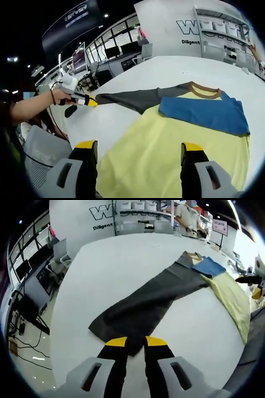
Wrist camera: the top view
Is the spot at x=195, y=42 out past 700 mm from the camera? True or false? true
how far the brown collar at pixel x=205, y=90 from the spot at x=108, y=34
Measure in millimetres. Just the number. 5102
At what distance from the camera does the brown collar at pixel x=205, y=90 appear? Measure in millimetres. Just the number. 253
